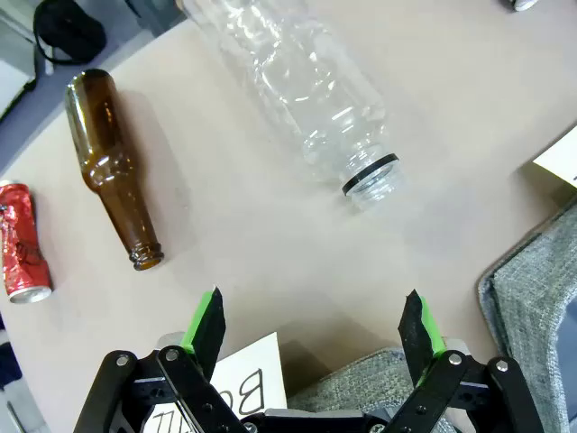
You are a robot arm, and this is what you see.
what is distance of the spot at 273,210 to the camera
Answer:
250 mm
distance from the red can at 22,240 to the spot at 424,104? It may not be in the frame, in which case answer None.
Answer:
404 mm
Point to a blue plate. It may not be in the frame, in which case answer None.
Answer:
None
So how far away from us is the spot at 385,208 in this picture?
Answer:
236 mm
